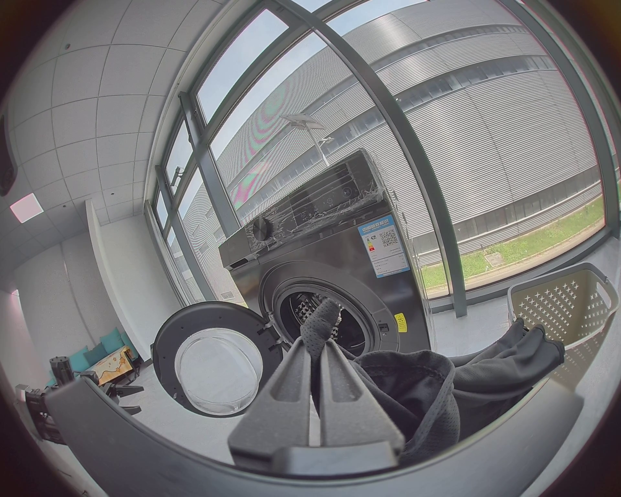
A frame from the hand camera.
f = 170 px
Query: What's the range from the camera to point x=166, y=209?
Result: Around 2.24 m.
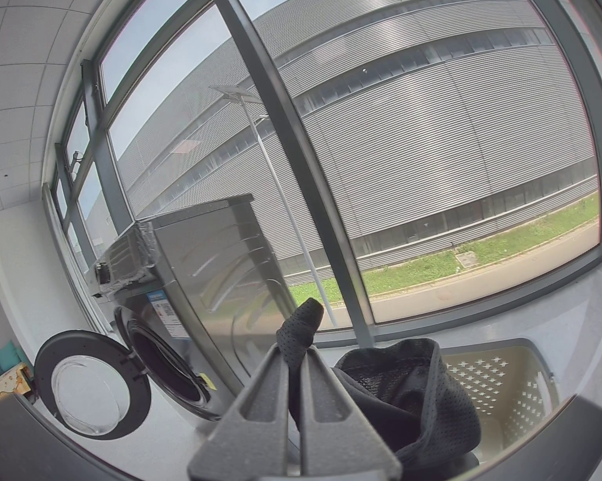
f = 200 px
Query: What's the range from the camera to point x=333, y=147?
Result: Around 0.73 m.
